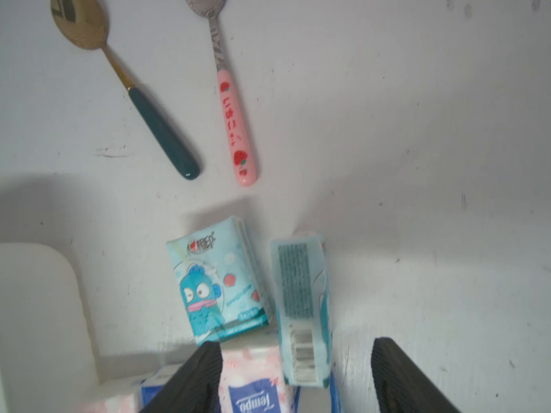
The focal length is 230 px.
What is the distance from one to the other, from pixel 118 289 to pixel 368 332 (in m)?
0.196

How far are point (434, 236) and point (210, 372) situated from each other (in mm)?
148

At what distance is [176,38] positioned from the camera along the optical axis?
18.1cm

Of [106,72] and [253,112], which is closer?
[253,112]

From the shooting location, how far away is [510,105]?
146mm

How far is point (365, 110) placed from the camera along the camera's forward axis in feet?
0.522

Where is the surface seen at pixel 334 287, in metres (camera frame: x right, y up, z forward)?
(0.040, -0.052, 0.158)

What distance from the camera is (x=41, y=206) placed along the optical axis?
0.201m

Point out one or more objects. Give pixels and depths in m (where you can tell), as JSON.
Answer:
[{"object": "white-pink packet", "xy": [253, 379], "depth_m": 0.135}, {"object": "barcode-side teal packet", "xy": [303, 310]}]

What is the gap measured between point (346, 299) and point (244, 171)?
0.355 ft

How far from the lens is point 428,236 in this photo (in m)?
0.151

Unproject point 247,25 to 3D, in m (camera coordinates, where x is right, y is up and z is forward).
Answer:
(-0.020, 0.122, 0.171)

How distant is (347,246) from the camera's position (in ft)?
0.516

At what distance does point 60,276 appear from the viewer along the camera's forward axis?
0.184 metres

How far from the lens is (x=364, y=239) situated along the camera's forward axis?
0.156 metres

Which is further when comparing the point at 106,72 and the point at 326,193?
the point at 106,72

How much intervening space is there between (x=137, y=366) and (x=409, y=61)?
11.51 inches

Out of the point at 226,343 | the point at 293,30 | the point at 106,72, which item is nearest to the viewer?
the point at 226,343
